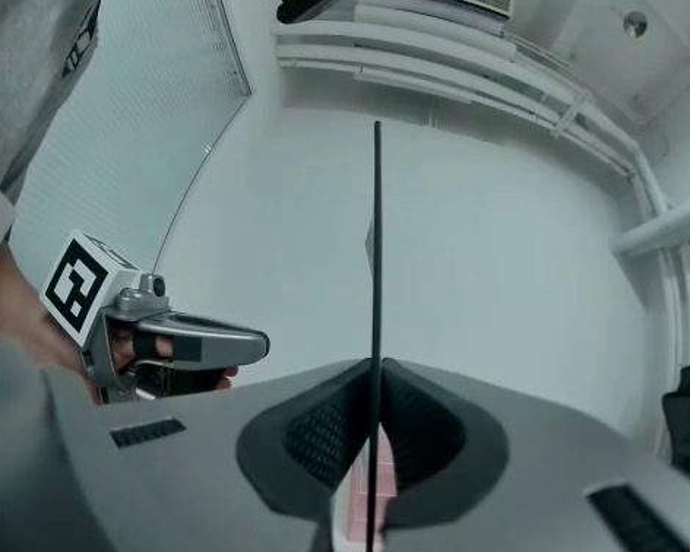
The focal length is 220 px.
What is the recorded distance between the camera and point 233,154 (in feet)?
3.351

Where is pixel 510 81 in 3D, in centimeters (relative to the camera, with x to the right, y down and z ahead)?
(96.7, -117.5, 79.8)

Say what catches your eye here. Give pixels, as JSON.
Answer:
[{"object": "notebook", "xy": [377, 250]}]

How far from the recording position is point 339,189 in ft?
3.375

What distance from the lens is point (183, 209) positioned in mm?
845

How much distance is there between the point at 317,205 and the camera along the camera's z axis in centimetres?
102.2

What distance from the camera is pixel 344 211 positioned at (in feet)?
3.304

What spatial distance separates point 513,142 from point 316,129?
1.218 metres

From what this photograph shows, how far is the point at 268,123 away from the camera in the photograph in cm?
114.2

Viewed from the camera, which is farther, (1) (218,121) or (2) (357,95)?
(2) (357,95)

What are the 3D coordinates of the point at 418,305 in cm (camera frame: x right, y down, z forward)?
(31.8, 13.4, 92.2)

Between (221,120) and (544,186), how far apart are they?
5.933 ft

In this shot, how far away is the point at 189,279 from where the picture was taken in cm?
90.4

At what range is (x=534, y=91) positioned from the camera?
770 mm

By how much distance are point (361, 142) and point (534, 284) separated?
1184 mm

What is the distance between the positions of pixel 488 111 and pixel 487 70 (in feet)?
0.899
